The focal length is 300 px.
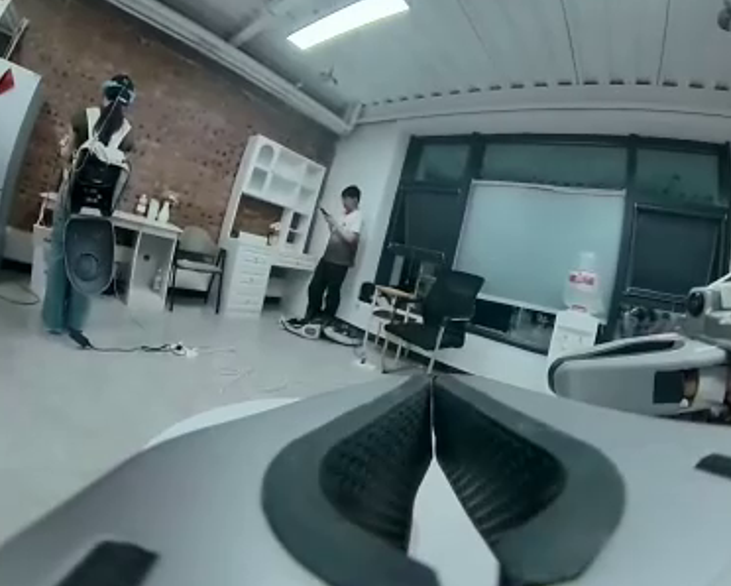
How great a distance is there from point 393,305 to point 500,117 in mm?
2151

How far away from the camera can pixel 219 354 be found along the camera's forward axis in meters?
2.114

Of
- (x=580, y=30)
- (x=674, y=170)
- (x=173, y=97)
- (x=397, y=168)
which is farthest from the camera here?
(x=397, y=168)

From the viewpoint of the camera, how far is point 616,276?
6.585 feet

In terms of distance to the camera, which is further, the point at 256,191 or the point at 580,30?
the point at 256,191

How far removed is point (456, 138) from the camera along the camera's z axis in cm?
310.5

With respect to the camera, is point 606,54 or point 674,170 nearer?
point 606,54

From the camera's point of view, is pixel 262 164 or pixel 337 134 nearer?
pixel 262 164

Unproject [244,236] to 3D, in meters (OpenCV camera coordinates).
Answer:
(-1.427, -0.614, 3.435)

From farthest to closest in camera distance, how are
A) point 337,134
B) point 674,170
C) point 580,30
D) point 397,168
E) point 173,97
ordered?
point 337,134 > point 397,168 > point 173,97 > point 674,170 > point 580,30

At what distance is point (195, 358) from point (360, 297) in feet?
6.282

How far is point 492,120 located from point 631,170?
150.3cm

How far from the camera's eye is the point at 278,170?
330.8cm

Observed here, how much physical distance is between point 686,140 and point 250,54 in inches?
189.50

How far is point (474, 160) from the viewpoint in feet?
9.609

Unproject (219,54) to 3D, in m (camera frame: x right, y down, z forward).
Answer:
(-1.621, -2.289, 2.360)

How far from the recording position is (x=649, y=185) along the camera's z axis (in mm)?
1817

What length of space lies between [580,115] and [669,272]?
5.427 ft

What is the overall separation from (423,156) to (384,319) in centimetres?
209.8

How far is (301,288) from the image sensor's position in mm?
3736

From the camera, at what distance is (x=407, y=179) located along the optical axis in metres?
3.485

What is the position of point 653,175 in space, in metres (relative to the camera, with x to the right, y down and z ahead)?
(2.606, -0.974, 1.779)

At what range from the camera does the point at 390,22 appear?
186.7 cm
